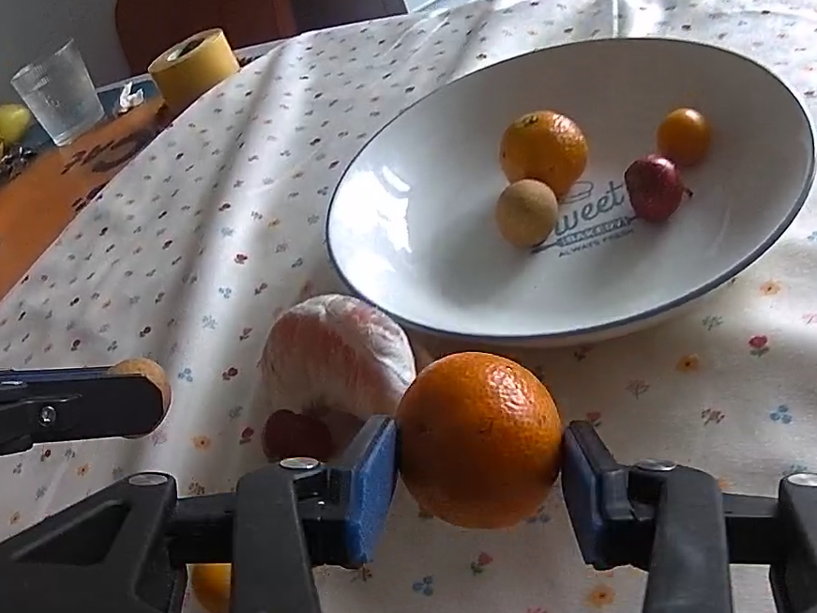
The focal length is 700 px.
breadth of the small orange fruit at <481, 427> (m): 0.030
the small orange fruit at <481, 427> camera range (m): 0.122
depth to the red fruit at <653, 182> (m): 0.282
